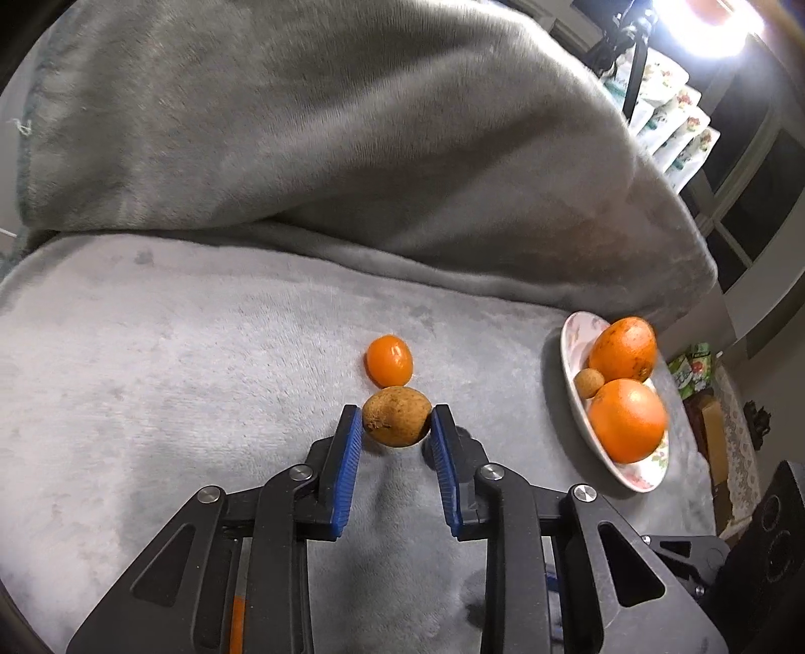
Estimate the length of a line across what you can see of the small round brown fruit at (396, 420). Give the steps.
Actual size: about 2.6 cm
Edges: (396, 386), (396, 446)
Size in the image = 446 - 386 = 60 px
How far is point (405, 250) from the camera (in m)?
0.229
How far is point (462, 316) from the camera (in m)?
0.225
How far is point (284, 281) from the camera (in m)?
0.176
